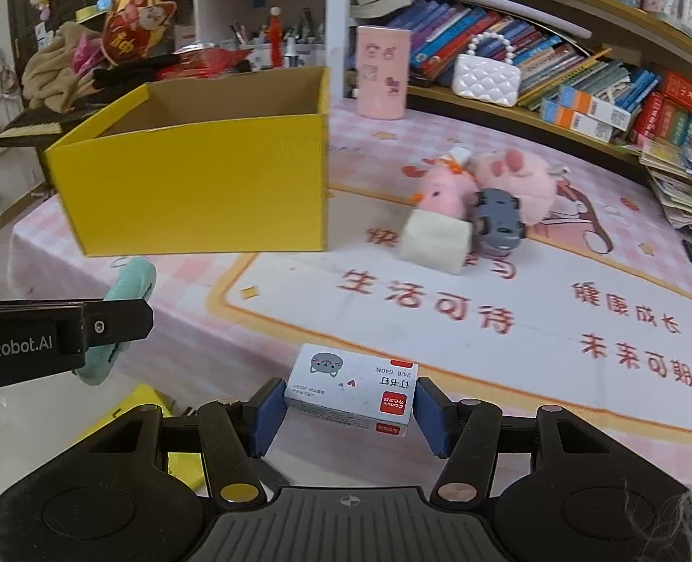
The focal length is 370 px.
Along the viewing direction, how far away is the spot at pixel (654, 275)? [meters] 0.320 m
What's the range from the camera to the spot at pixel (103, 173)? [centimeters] 24.1 cm
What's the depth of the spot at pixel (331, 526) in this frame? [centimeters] 4.7 cm
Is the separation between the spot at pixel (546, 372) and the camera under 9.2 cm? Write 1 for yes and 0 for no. 0
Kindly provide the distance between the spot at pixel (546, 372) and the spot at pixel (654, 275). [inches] 9.7 in
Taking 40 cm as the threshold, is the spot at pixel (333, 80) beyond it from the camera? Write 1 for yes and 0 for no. 1
